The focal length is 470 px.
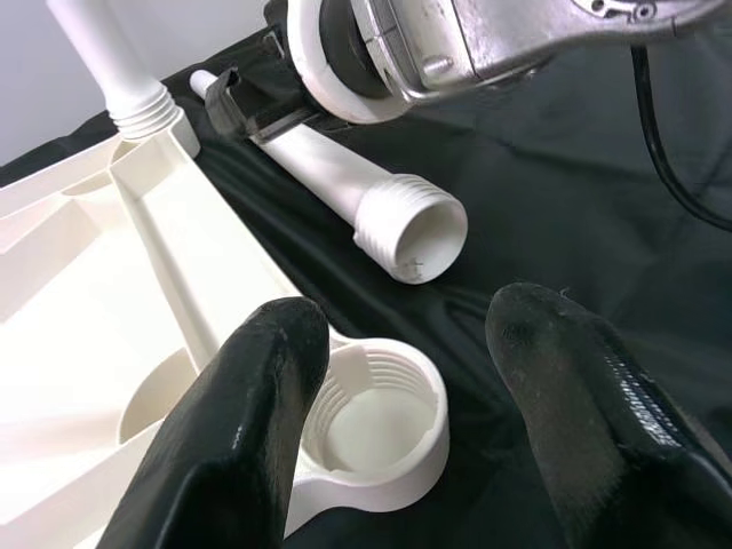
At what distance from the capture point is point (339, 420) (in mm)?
180

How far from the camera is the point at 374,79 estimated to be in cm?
17.6

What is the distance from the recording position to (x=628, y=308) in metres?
0.197

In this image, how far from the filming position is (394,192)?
0.699 ft

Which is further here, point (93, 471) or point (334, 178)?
point (334, 178)

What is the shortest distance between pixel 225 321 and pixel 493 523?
0.136m

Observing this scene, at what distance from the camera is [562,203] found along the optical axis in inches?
9.88

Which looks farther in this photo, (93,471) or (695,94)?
(695,94)

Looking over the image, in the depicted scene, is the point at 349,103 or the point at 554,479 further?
the point at 349,103

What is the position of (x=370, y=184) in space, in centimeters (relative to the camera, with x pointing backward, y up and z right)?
(-23.1, 4.4, 0.0)

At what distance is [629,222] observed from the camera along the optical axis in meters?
0.230

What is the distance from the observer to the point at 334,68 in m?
0.175

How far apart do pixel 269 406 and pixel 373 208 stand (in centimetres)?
16.1

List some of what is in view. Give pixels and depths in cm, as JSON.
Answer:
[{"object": "empty socket", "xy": [372, 430], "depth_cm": 17.5}]

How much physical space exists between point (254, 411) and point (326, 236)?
0.213 meters

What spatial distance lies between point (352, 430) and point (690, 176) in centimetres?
22.8

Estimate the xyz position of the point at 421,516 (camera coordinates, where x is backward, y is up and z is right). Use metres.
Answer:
(-0.156, -0.082, 0.018)

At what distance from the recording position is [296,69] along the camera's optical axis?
17.7 cm
